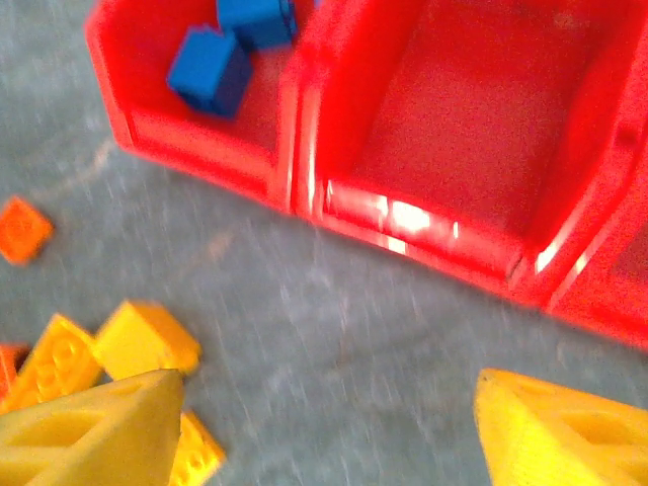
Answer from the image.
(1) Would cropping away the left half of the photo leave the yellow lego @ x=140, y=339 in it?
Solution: no
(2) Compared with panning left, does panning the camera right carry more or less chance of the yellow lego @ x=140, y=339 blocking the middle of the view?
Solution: less
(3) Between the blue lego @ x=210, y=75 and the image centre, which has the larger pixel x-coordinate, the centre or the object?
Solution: the centre
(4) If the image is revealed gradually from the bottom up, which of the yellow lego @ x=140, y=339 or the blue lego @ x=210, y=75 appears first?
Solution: the yellow lego
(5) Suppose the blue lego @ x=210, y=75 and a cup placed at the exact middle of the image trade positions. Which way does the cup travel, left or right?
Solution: left
